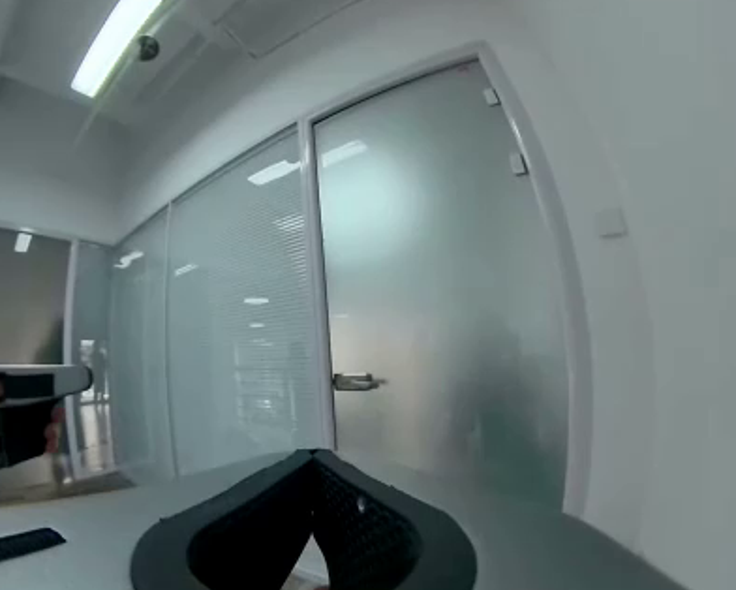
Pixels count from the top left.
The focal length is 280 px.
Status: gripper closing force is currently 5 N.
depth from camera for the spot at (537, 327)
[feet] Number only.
2.9
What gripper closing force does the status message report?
5 N.
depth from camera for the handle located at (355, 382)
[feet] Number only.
3.6
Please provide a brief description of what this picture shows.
The picture shows an indoor space with white walls, a frosted glass door beside glass partition panels, a lit ceiling light, and a dark gripper at the bottom edge.
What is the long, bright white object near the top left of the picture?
A ceiling light.
